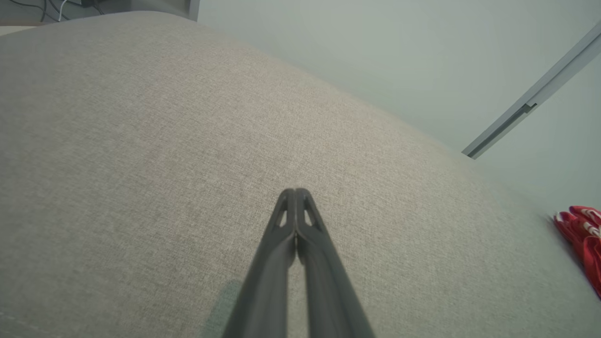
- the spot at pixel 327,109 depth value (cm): 34.8
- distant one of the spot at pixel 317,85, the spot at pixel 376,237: spot at pixel 317,85
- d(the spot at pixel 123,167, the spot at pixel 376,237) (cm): 21.5
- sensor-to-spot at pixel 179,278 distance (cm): 13.9
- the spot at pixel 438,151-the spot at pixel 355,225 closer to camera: spot at pixel 355,225
